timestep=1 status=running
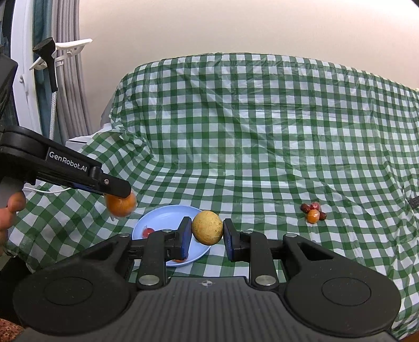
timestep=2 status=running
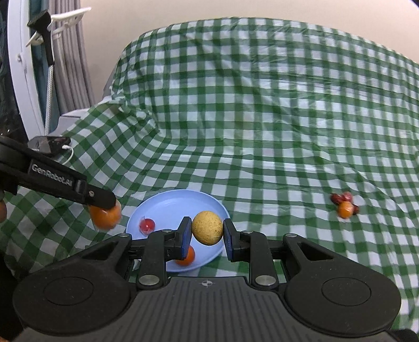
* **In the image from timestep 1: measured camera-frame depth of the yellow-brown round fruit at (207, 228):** 128 mm
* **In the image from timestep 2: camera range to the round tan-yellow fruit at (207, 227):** 127 mm
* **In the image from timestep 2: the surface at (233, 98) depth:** 607 mm
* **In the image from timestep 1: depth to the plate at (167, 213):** 524 mm
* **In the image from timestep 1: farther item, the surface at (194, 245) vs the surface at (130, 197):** the surface at (194, 245)
